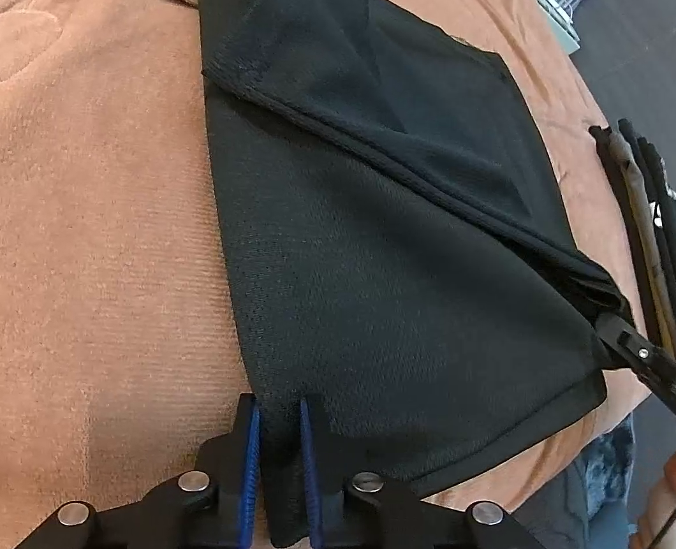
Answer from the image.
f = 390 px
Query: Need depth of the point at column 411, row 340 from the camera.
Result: approx. 6 in
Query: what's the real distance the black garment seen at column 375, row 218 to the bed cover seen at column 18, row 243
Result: approx. 5 in
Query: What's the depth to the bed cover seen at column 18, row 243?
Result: approx. 3 in
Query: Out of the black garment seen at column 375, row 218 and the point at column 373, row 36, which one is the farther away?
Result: the point at column 373, row 36
